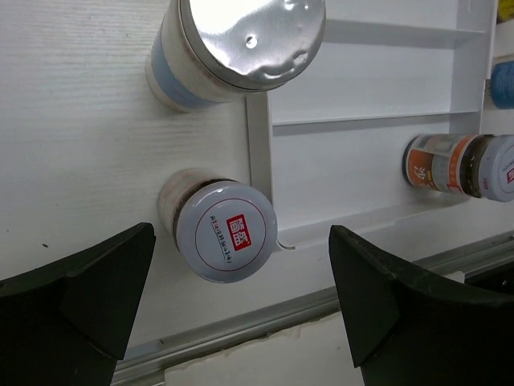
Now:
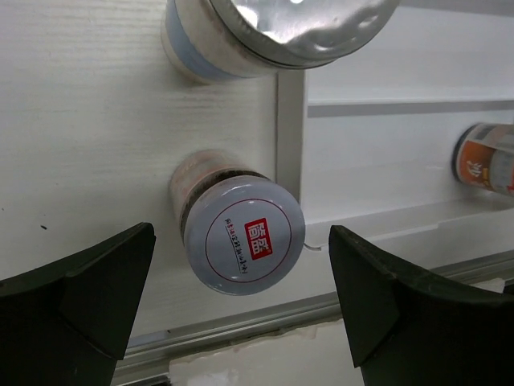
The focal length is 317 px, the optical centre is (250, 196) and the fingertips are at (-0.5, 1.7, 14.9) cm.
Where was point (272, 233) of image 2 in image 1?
[250, 227]
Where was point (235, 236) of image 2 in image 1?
[219, 230]
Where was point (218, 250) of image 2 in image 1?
[205, 243]
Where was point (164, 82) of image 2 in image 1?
[149, 113]
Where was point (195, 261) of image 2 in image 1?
[187, 255]
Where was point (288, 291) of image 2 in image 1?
[271, 294]
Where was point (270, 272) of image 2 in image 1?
[250, 261]
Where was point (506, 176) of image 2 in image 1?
[444, 176]
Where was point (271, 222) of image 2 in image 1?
[248, 217]
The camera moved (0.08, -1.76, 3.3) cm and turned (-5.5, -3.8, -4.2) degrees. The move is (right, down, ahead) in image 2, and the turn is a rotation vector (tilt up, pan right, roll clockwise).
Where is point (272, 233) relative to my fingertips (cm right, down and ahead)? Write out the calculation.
Match in image 1: (250, 227)
Lens distortion: small
Without the rotation = (250, 227) rotated by (5.5, 3.8, 4.2) degrees = (270, 197)
Shift in y = 197 − 233 = -36 px
Pixels from centre = 197 − 196 = 1 px
Depth = (focal length × move down − pixels from centre × move ahead) / shift = (317 × (-1.76) − 1 × 3.3) / (-36) = (-557.92 − 3.3) / (-36) = -561.22 / (-36) = 15.6 cm
Right of the camera = (x − centre x) × depth / focal length = (272 − 250) × 15.6 / 317 = 1.1 cm
Down from the camera = (y − centre y) × depth / focal length = (233 − 196) × 15.6 / 317 = 1.8 cm
From the fingertips = (right, down, depth) − fingertips = (1.1, 1.8, 15.6) − (-0.5, 1.7, 14.9) = (1.6, 0.1, 0.7) cm
Between the fingers? yes
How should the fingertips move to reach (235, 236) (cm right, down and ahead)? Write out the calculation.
Match in image 1: (219, 230)
Lens distortion: small
Without the rotation = (219, 230) rotated by (5.5, 3.8, 4.2) degrees = (239, 198)
Shift in y = 198 − 236 = -38 px
Pixels from centre = 198 − 196 = 2 px
Depth = (focal length × move down − pixels from centre × move ahead) / shift = (317 × (-1.76) − 2 × 3.3) / (-38) = (-557.92 − 6.6) / (-38) = -564.52 / (-38) = 14.9 cm
Right of the camera = (x − centre x) × depth / focal length = (235 − 250) × 14.9 / 317 = -0.7 cm
Down from the camera = (y − centre y) × depth / focal length = (236 − 196) × 14.9 / 317 = 1.9 cm
From the fingertips = (right, down, depth) − fingertips = (-0.7, 1.9, 14.9) − (-0.5, 1.7, 14.9) = (-0.2, 0.2, 0.0) cm
Between the fingers? yes
